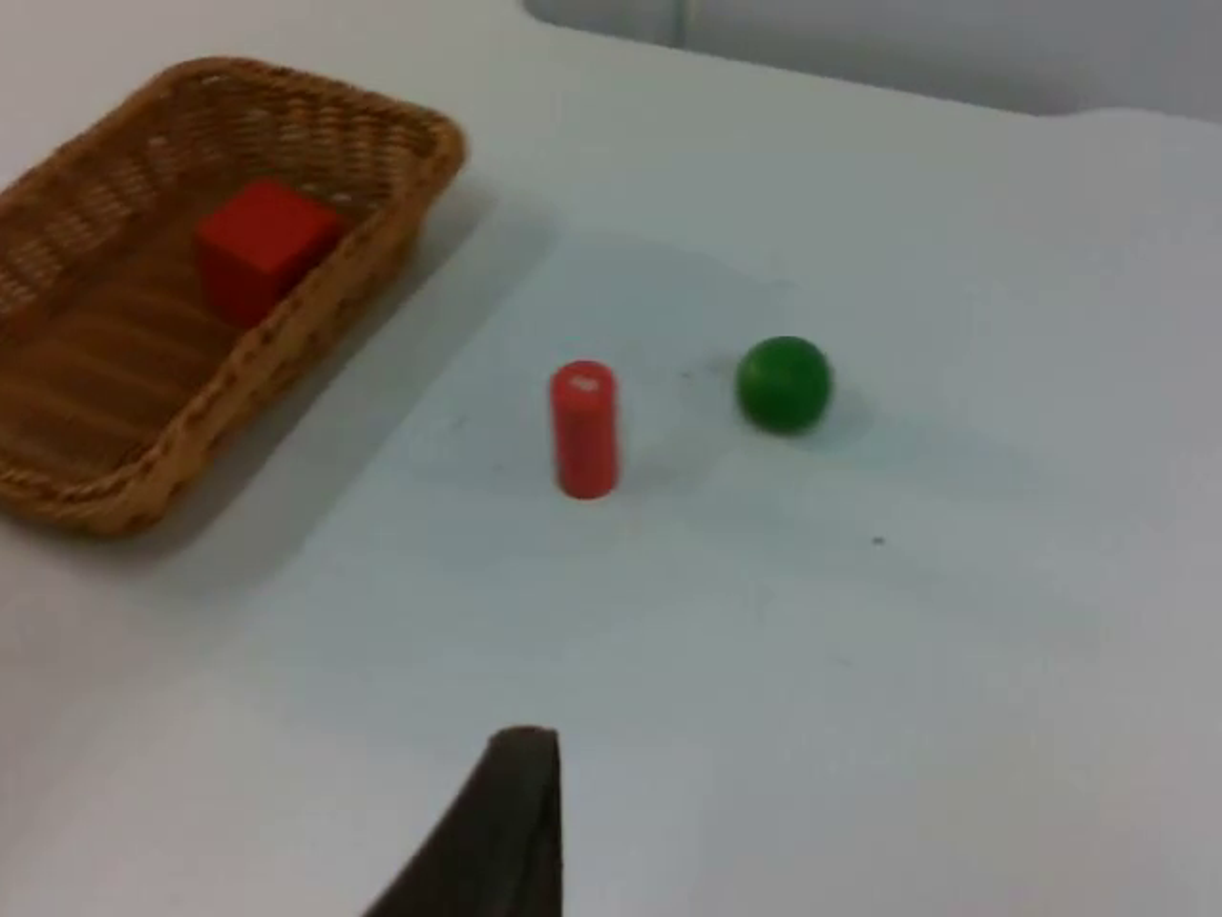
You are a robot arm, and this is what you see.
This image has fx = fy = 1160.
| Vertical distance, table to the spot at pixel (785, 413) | 2 centimetres. |
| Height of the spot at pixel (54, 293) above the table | 2 centimetres. |
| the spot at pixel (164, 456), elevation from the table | 5 centimetres. |
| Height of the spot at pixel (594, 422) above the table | 5 centimetres. |
